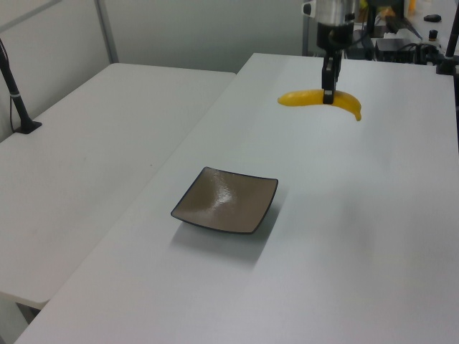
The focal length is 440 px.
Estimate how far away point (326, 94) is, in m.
0.99
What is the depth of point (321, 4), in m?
0.88
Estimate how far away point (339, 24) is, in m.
0.90
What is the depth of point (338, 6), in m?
0.86
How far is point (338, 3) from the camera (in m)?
0.86
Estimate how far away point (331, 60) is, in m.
0.93
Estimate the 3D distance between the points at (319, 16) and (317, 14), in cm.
1.0
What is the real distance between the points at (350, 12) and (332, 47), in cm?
7.6
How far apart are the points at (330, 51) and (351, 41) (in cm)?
4.9
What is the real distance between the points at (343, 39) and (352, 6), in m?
0.07
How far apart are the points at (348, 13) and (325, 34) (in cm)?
6.1
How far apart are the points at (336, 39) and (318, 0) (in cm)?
8.6
